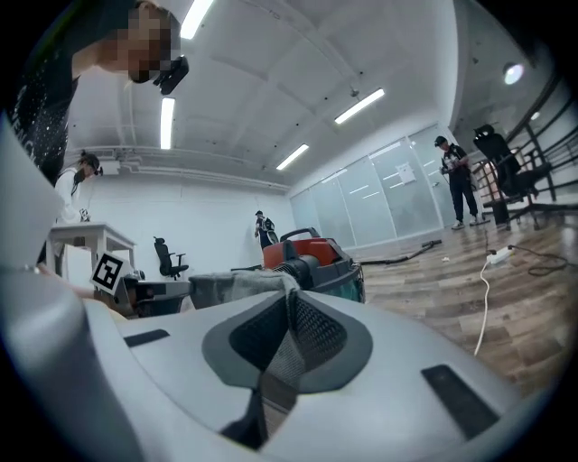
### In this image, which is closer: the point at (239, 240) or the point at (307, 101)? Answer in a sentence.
It looks like the point at (307, 101) is nearer.

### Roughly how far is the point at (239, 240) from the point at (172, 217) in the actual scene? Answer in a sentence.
The distance is about 2.06 m.

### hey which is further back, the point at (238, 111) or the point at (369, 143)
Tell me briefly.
the point at (369, 143)

